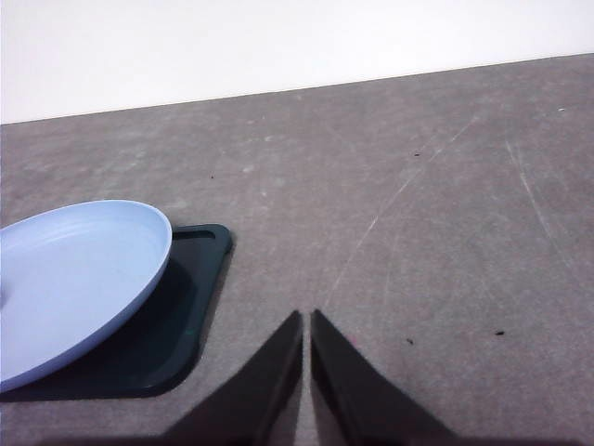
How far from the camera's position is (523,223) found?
13.11 inches

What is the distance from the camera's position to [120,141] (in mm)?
591

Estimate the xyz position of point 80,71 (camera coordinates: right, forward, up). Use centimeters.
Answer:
(-36.2, 67.9, 24.2)

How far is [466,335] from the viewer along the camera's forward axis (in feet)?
0.824

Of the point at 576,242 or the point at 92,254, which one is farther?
the point at 92,254

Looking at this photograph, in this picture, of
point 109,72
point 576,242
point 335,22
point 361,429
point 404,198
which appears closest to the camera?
point 361,429

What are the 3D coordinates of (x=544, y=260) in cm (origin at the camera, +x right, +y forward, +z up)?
(16.8, 29.6, -2.7)

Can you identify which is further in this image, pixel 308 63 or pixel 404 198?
pixel 308 63

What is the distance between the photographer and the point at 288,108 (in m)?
0.626

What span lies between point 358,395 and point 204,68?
0.684m

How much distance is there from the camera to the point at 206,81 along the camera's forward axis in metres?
0.689

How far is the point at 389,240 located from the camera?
1.104ft

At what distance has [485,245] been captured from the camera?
31.7 cm

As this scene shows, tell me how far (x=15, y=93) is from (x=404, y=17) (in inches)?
25.23

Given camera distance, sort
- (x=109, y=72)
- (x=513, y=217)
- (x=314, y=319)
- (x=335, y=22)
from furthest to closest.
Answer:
(x=109, y=72) > (x=335, y=22) > (x=513, y=217) > (x=314, y=319)

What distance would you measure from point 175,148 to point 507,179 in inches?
15.45

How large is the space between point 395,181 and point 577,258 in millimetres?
168

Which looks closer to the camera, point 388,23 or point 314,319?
point 314,319

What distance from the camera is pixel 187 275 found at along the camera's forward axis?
0.322 m

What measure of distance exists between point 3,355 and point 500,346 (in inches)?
12.17

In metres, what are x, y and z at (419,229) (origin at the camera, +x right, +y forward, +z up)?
(0.093, 0.342, -0.007)

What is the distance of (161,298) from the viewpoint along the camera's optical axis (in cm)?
30.4

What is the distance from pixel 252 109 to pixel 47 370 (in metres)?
0.485
